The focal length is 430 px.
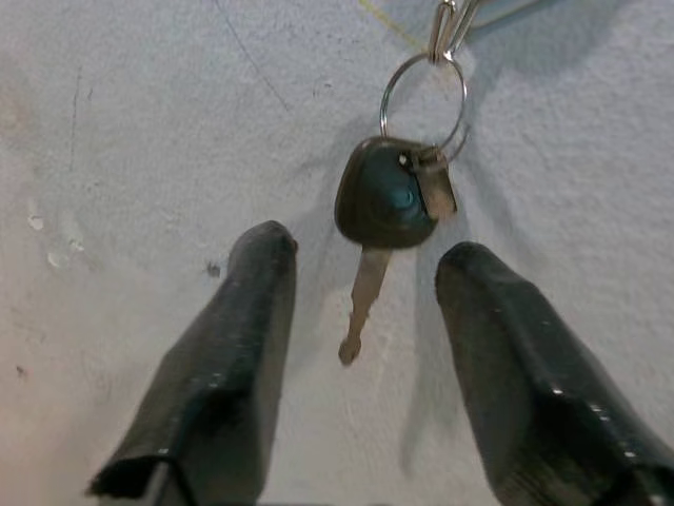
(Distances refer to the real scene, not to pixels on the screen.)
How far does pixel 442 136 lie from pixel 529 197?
29mm

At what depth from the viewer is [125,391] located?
0.245 metres

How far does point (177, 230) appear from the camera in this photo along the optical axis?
0.619 feet

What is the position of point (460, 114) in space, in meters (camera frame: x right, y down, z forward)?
(0.034, -0.038, 0.120)

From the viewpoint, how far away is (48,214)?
236 millimetres

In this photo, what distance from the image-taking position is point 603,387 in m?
0.061

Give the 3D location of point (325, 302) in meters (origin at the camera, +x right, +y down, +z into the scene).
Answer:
(-0.004, 0.020, 0.161)

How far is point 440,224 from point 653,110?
5.8 cm

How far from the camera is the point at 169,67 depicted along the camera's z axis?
6.56 inches

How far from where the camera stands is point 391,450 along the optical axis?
0.547ft

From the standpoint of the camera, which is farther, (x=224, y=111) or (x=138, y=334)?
(x=138, y=334)

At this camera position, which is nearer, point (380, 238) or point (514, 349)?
point (514, 349)

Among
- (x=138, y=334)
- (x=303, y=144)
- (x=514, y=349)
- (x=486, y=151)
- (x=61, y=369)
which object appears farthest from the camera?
(x=61, y=369)

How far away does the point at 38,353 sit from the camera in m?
0.288

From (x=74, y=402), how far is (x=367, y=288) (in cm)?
24.2

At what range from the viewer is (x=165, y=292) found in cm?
20.4

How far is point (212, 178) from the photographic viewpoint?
0.171m

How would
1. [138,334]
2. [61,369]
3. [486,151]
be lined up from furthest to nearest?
[61,369] → [138,334] → [486,151]

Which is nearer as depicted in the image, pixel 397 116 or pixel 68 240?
pixel 397 116

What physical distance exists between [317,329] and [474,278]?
82mm

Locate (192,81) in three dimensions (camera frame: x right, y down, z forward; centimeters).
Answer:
(-5.6, -6.4, 16.3)

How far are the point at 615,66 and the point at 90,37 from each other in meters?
0.198

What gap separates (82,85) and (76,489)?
288 millimetres
